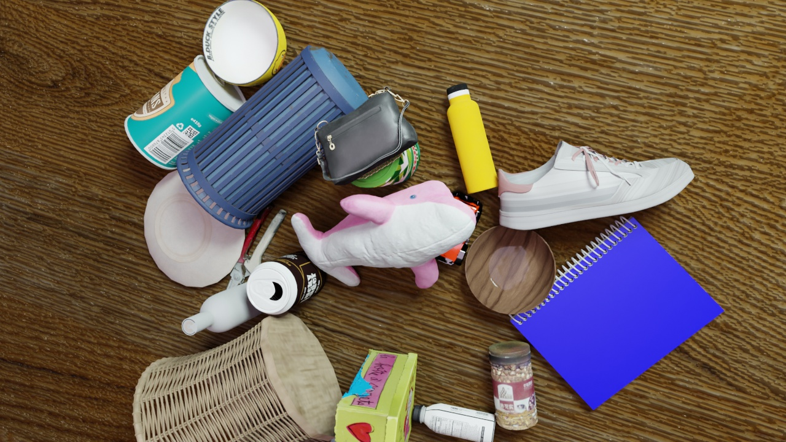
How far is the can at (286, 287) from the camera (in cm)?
79.3
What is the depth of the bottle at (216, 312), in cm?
78.1
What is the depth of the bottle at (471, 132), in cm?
75.7
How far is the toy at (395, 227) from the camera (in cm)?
75.0
